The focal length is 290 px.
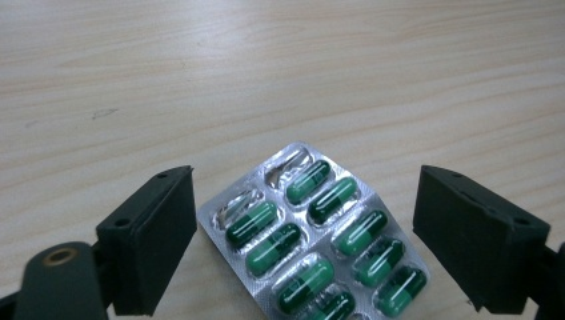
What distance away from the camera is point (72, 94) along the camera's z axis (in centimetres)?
14.4

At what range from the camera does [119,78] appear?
0.150 metres

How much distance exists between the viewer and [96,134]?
13.4 centimetres

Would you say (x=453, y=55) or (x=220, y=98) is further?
(x=453, y=55)

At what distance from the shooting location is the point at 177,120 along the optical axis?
14.0 centimetres

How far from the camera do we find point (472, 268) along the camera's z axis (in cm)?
7.1

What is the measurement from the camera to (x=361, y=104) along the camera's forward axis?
0.150m

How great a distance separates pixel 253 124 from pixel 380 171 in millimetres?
64

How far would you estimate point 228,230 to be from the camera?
0.101 m

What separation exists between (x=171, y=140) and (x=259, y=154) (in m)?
0.042

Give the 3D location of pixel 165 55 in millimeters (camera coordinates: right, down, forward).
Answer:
(-64, -58, 159)

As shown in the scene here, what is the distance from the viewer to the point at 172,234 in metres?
0.076

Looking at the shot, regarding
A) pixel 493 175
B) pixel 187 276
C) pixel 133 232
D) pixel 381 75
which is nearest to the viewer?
pixel 133 232

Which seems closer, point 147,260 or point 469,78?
point 147,260

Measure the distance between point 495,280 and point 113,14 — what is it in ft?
0.711

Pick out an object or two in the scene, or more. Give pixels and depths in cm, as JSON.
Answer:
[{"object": "blister pack", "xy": [313, 234], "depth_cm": 10.2}]

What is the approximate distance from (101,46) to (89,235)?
107 millimetres

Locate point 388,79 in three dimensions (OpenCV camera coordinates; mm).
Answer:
(58, -45, 159)
